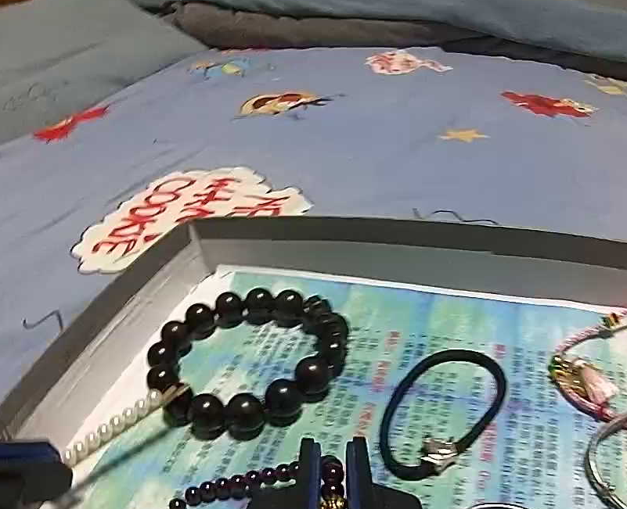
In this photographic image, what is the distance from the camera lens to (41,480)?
0.415 ft

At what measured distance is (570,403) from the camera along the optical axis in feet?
0.508

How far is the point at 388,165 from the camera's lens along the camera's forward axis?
0.380 metres

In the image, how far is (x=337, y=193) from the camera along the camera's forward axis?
0.336 meters

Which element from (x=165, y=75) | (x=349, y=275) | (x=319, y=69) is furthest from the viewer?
(x=165, y=75)

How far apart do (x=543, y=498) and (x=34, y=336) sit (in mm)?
250

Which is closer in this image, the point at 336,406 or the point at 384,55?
the point at 336,406

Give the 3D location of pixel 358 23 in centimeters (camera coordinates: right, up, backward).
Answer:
(9.2, 50.4, -95.6)

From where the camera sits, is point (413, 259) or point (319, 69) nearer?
point (413, 259)

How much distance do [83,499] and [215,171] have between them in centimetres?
29.7

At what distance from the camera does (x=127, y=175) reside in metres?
0.418

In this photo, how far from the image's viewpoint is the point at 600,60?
79.2 cm

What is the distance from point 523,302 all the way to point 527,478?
9.4cm

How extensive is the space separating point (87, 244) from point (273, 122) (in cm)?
27.1

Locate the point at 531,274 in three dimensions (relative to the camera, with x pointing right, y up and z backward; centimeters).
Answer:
(9.9, -0.6, -20.4)

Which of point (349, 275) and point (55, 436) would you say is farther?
point (349, 275)

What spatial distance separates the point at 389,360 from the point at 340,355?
0.068 ft

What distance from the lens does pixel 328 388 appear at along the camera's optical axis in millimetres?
179

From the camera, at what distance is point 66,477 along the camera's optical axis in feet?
0.444

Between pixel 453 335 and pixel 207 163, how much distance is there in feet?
0.961

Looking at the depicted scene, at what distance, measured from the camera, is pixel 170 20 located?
1.109 m

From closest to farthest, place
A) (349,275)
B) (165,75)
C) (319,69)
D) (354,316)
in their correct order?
(354,316), (349,275), (319,69), (165,75)

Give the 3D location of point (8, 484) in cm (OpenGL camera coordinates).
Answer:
(-9.7, -6.6, -11.5)
